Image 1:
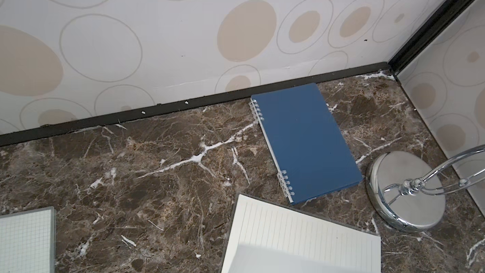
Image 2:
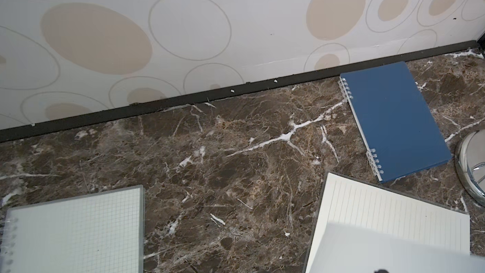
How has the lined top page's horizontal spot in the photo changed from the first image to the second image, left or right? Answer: right
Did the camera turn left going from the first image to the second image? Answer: yes
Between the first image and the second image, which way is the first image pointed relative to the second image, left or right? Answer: right
